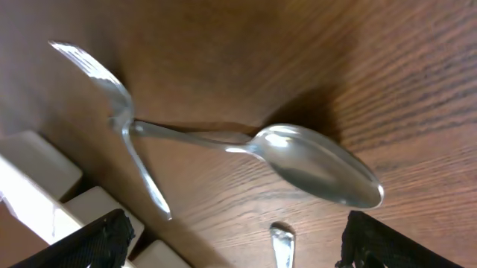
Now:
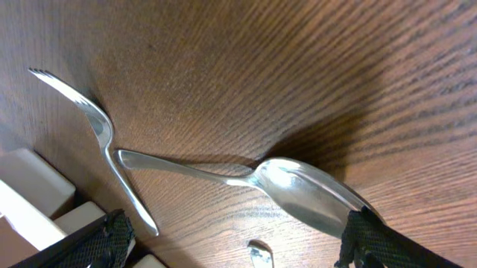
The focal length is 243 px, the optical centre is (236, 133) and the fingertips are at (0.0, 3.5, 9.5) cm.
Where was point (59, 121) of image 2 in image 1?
[70, 101]
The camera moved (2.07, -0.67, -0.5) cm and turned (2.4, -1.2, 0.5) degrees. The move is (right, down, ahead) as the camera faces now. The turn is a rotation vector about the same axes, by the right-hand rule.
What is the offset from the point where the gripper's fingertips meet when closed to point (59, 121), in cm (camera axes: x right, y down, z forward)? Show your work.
In image 1: (70, 101)
Lens distortion: small
With the camera's turn undone = (70, 101) rotated by (-2.4, 1.2, -0.5) degrees = (78, 113)
Disparity in x = 78 − 59 = 19 px
Pixels from centre = 78 − 236 = -158 px
Depth = (focal length × move right − pixels from centre × move ahead) / disparity = (243 × 2.07 − (-158) × (-0.5)) / 19 = (503.01 − 79) / 19 = 424.01 / 19 = 22.3 cm
Right of the camera ≈ -16.5 cm
Down from the camera ≈ -1.1 cm
From the fingertips = (right, down, depth) − fingertips = (-16.5, -1.1, 22.3) − (0.0, 3.5, 9.5) = (-16.5, -4.6, 12.8) cm
Between the fingers? no
